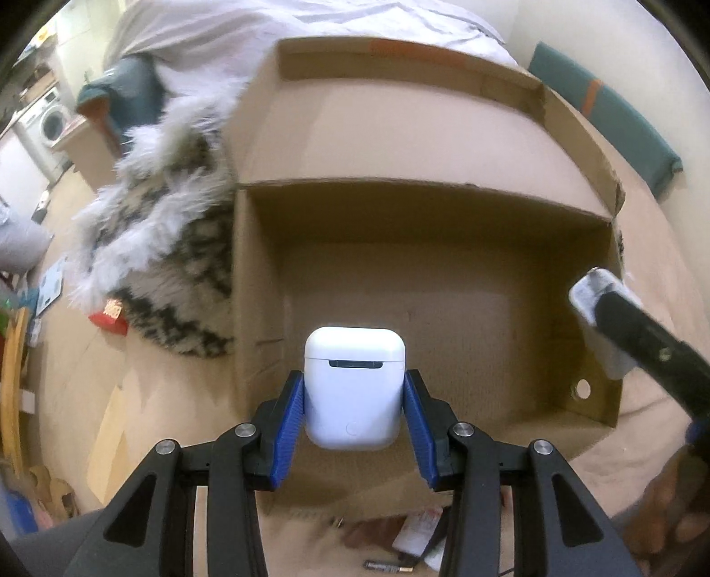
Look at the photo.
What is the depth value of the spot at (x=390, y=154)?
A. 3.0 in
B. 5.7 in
B

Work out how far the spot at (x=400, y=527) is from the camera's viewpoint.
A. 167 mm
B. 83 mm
A

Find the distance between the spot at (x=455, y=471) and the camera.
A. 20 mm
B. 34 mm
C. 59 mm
C

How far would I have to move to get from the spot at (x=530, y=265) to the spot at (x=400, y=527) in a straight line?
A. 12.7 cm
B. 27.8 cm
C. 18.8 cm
B

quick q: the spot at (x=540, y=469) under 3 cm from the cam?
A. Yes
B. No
B

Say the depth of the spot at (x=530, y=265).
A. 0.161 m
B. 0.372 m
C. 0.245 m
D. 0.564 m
C

